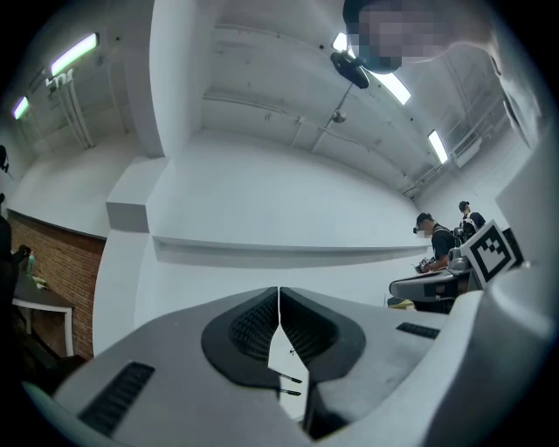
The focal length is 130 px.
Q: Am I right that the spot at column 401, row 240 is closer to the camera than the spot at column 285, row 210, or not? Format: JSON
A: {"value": false}
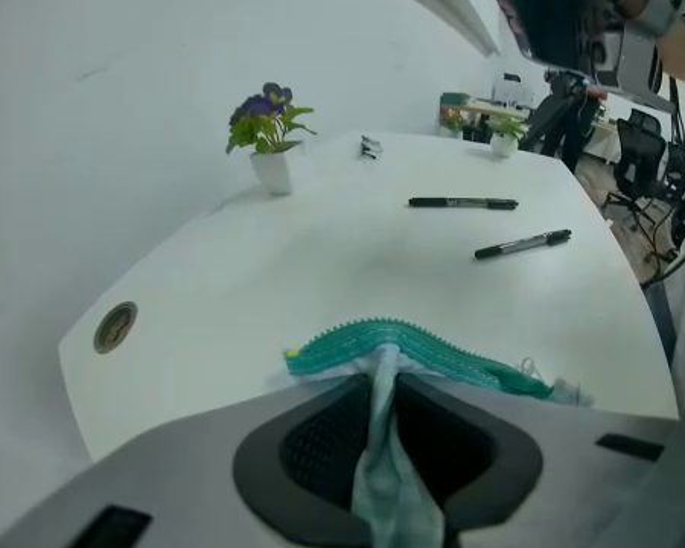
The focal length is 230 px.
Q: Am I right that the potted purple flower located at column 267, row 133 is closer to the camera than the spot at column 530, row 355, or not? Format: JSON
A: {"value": false}
